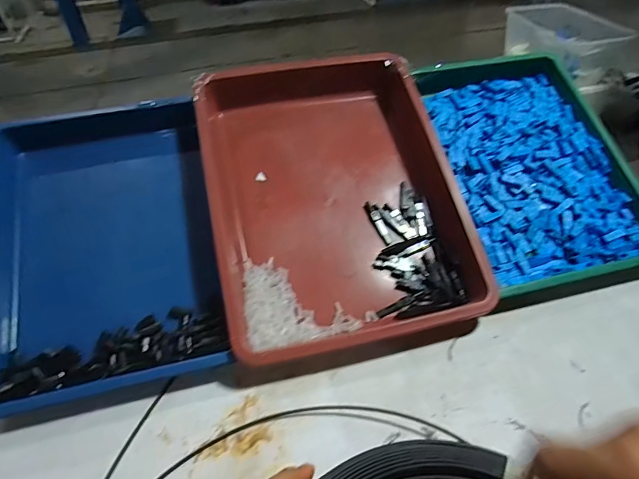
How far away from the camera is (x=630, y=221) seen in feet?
1.607

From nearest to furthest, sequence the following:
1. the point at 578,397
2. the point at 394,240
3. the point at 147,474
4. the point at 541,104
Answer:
1. the point at 147,474
2. the point at 578,397
3. the point at 394,240
4. the point at 541,104

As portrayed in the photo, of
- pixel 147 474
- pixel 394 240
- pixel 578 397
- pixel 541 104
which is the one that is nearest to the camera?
pixel 147 474

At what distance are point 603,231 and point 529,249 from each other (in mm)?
85

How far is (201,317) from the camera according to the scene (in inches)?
16.86

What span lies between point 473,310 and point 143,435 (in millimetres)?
323

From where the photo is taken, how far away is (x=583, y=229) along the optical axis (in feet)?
1.552

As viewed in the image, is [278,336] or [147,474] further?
[278,336]

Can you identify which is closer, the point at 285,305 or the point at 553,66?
the point at 285,305

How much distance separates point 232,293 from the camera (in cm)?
39.8

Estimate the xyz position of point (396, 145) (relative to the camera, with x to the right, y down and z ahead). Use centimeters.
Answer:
(10.0, -12.2, 53.8)

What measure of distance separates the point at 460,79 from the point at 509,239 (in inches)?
11.73

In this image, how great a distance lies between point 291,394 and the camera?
0.384 metres

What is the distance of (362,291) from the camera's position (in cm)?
45.5

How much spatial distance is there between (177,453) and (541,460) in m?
0.280

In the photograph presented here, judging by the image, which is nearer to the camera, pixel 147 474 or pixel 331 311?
pixel 147 474

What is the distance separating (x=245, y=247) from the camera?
460 millimetres

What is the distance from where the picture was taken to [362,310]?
17.49 inches

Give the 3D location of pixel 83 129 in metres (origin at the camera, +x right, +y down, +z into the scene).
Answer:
(-0.279, -0.130, 0.492)

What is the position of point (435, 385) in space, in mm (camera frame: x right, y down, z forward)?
(109, 137, 388)

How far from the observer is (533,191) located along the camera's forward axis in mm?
504

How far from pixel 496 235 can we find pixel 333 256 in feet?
0.621

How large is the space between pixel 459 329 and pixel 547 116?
0.317 metres
